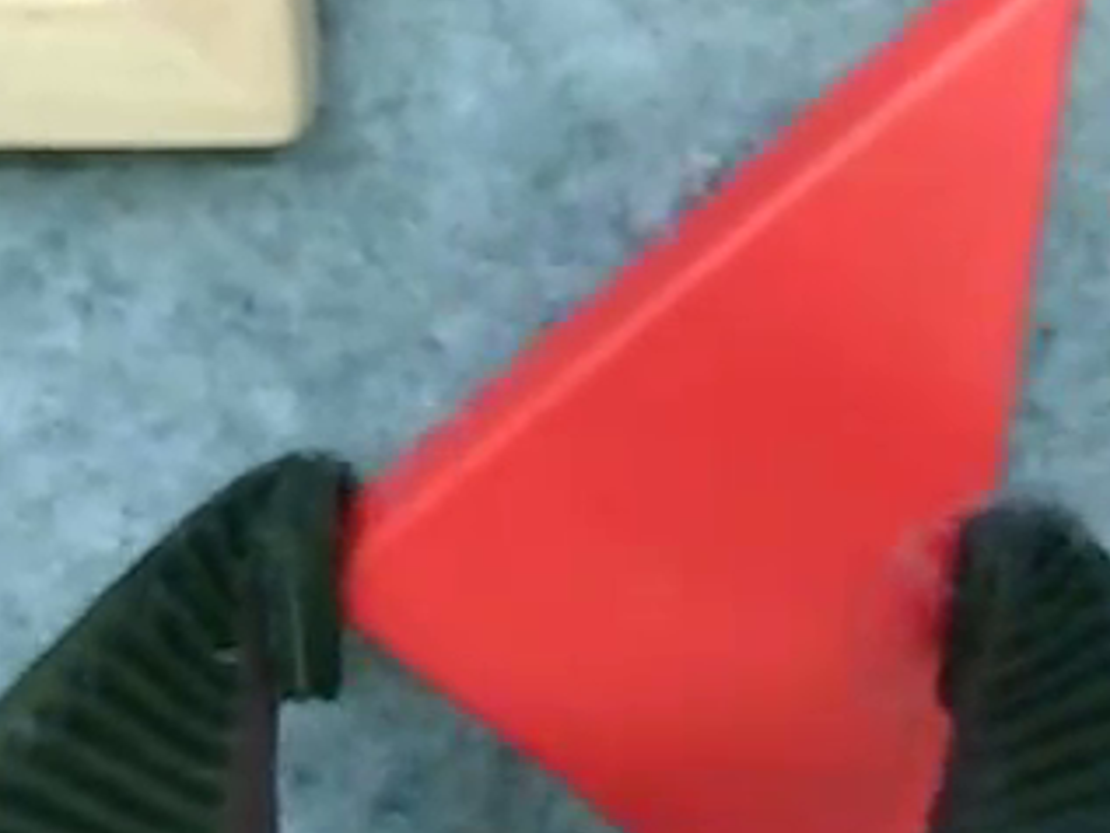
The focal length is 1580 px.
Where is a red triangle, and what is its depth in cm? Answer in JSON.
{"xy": [663, 558], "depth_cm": 11.2}
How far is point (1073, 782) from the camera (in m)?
0.090
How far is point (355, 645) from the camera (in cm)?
12.9
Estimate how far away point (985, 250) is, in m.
0.102
